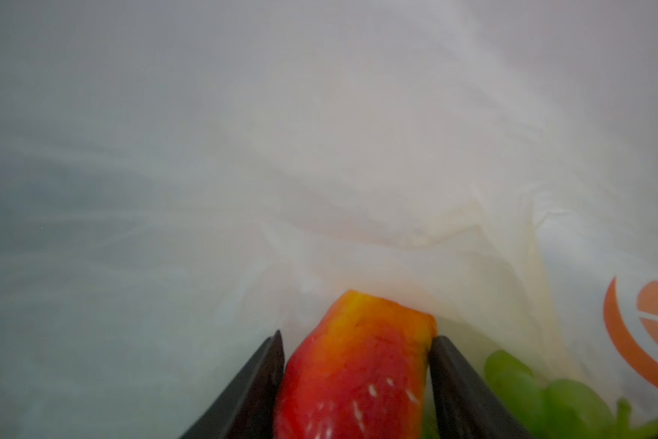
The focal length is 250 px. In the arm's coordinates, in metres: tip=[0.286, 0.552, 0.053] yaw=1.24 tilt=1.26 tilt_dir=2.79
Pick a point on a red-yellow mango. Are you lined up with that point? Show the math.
Red-yellow mango: at (351, 374)
Spot straight below the gripper: (358, 353)
Error right in the image ≈ -0.005 m
Error up in the image ≈ -0.011 m
Image right, in the arm's axes = (cos(yaw), sin(yaw)) = (cos(1.24), sin(1.24)) = (0.325, 0.946)
Image up, in the arm's axes = (-sin(yaw), cos(yaw)) = (-0.946, 0.325)
Move = error right · image right + error up · image up = -0.005 · (0.325, 0.946) + (-0.011) · (-0.946, 0.325) = (0.009, -0.008) m
New position = tip + move = (0.286, 0.552) + (0.009, -0.008) = (0.295, 0.544) m
Length of the move = √(0.009² + (-0.008)²) = 0.012 m
Lined up (within 0.02 m)? 0.012 < 0.02, so yes
